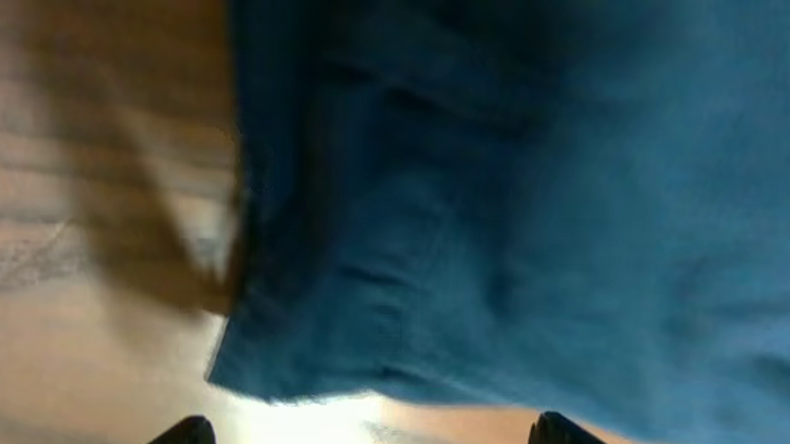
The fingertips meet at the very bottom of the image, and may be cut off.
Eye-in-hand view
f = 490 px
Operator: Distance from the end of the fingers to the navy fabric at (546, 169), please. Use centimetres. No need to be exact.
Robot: ~7 centimetres.
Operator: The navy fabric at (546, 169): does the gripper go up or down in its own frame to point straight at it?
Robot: Up.
